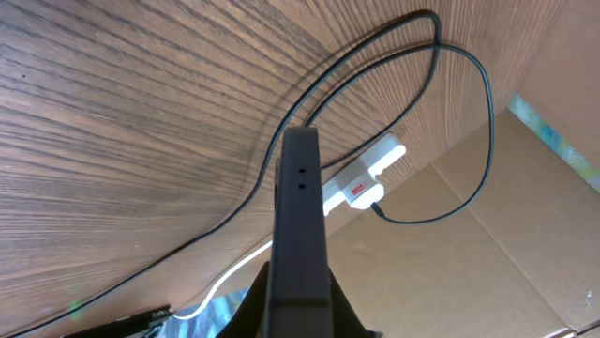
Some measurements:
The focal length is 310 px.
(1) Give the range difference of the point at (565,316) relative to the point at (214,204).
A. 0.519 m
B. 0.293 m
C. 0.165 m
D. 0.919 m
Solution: B.
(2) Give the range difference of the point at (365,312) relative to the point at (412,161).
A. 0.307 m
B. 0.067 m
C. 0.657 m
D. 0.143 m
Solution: D.
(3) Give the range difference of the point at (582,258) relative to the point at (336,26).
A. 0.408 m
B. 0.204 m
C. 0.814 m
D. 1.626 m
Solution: A.
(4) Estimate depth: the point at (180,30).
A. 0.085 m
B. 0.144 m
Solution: B.
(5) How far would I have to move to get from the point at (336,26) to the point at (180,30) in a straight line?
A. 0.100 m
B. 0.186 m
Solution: A.
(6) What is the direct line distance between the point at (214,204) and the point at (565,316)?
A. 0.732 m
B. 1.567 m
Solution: A.
